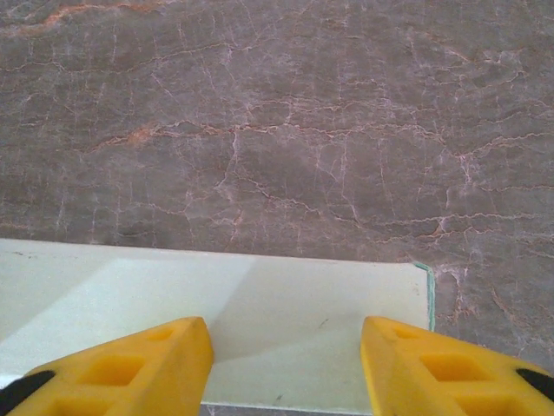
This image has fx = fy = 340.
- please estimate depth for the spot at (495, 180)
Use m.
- around 0.211 meters
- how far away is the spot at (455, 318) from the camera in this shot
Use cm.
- around 19.3 centimeters
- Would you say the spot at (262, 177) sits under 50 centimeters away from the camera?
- yep
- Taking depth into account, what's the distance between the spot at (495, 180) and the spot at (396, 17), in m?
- around 0.132 meters
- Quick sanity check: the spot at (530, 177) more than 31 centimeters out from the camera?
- nope
